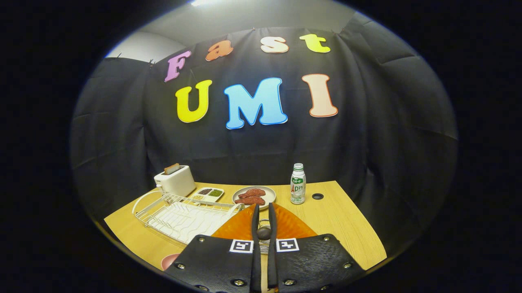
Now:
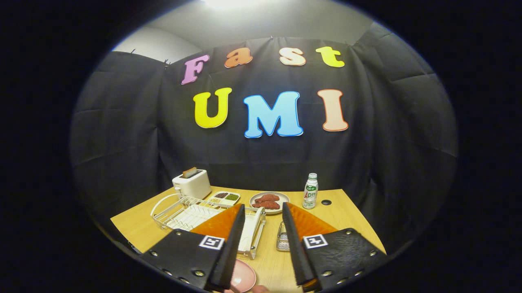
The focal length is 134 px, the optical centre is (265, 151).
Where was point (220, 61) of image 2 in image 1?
[202, 55]
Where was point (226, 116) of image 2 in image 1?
[207, 109]
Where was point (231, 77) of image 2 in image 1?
[212, 70]
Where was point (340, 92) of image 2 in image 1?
[326, 77]
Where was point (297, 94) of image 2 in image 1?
[279, 80]
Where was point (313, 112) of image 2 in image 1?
[298, 98]
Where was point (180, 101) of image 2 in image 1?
[164, 98]
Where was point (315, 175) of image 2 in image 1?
[300, 165]
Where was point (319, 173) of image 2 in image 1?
[306, 164]
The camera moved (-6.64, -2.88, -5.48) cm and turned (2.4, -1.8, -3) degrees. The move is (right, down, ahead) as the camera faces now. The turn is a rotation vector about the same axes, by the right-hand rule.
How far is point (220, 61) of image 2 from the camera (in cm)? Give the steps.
In image 1: (202, 55)
Lens distortion: too large to triangulate
Depth ~ 75.0 cm
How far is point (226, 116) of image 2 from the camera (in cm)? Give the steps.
In image 1: (207, 109)
Lens distortion: too large to triangulate
Depth ~ 79.5 cm
